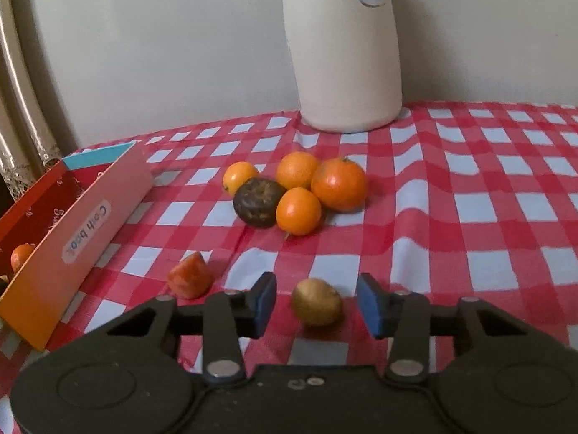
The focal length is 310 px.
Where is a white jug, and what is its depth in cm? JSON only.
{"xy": [336, 3], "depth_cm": 25.7}
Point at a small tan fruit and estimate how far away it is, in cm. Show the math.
Location: (315, 300)
Edge pixels: (290, 302), (342, 302)
Span in pixels = 342 - 290 = 52 px
Physical span ≈ 2.7 cm
Distance from the camera = focal length · physical span / span in pixels = 310 · 2.7 / 52 = 16.1 cm
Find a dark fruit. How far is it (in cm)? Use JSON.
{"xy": [257, 198], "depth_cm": 23.0}
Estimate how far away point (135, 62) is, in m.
0.469
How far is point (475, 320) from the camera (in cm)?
7.3
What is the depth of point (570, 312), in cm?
12.6
